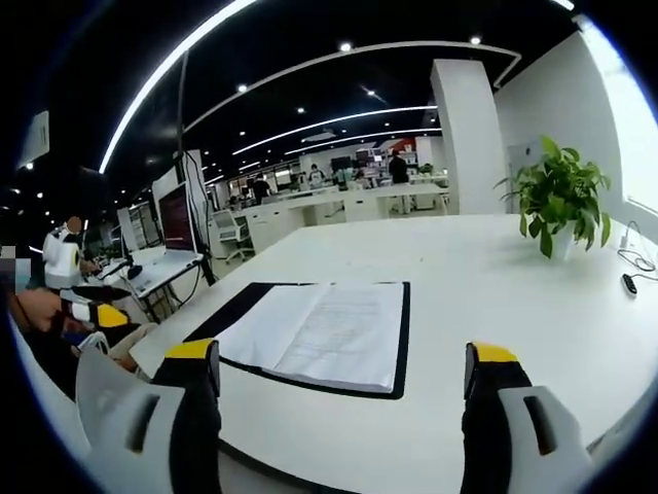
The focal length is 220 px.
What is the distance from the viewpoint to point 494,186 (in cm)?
219.3

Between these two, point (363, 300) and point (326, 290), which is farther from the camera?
point (326, 290)

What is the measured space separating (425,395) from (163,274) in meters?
0.727

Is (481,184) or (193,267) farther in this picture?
(481,184)

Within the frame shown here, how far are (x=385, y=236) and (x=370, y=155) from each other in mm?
4647

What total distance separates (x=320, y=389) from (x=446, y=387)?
0.586ft

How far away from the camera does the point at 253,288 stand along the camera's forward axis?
0.629 m

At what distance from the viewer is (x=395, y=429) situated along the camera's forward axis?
0.616 feet

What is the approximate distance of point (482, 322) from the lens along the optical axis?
1.043 feet

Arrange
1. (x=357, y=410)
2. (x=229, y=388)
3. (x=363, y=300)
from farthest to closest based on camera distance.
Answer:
1. (x=363, y=300)
2. (x=229, y=388)
3. (x=357, y=410)

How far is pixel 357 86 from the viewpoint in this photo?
3.310 m

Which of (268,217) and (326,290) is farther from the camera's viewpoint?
(268,217)

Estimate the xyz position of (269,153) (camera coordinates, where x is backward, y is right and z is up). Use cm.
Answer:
(-535.9, -188.3, 271.6)

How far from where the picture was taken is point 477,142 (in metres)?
2.049

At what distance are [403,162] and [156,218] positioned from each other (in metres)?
5.824

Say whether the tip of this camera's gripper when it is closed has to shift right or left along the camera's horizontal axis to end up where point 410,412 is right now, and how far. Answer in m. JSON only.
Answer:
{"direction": "right", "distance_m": 0.087}

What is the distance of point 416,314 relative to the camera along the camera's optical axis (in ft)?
1.285

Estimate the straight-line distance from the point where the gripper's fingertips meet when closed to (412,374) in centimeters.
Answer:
20.6

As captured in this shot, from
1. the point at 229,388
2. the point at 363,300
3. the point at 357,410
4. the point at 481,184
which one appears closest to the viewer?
the point at 357,410

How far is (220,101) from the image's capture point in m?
2.501

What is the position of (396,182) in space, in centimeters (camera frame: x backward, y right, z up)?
(-437.0, 124.2, 148.8)

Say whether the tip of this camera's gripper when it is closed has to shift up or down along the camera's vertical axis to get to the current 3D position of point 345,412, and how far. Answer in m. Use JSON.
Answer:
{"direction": "down", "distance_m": 0.145}

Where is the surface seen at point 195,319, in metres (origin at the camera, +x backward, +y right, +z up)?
(-0.489, -0.395, -0.186)

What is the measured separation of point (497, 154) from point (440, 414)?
9.863 ft

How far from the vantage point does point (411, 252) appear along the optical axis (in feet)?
2.243

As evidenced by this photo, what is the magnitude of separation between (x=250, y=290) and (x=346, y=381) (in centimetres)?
45.5

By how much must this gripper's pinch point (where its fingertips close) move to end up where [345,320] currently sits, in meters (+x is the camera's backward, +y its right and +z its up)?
(-0.275, 0.011, -0.068)
